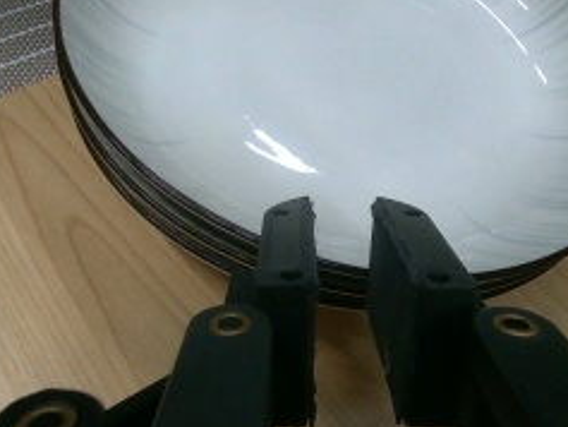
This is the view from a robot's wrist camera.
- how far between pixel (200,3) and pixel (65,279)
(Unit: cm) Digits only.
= 10.6
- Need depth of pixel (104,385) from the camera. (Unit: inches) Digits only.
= 5.4
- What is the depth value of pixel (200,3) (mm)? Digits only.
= 186
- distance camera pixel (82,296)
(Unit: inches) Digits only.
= 5.8
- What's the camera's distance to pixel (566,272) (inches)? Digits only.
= 6.9
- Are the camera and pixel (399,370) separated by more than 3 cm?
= Yes
